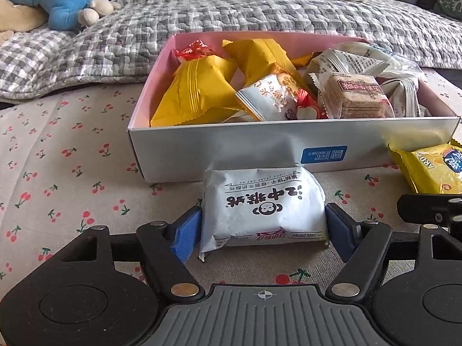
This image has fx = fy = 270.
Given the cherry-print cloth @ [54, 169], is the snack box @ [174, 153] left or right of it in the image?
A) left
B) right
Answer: B
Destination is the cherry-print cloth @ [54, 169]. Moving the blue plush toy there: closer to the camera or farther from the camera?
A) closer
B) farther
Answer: A
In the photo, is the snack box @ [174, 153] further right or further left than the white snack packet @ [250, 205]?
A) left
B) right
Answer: A
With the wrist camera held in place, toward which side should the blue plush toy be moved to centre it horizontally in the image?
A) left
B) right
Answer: B
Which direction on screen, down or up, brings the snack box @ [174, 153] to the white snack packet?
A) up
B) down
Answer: B
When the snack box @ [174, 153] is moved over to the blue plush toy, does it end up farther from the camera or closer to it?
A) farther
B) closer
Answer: A
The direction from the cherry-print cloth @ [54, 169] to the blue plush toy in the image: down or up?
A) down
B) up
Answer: B
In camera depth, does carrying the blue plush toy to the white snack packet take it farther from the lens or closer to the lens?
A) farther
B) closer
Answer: B
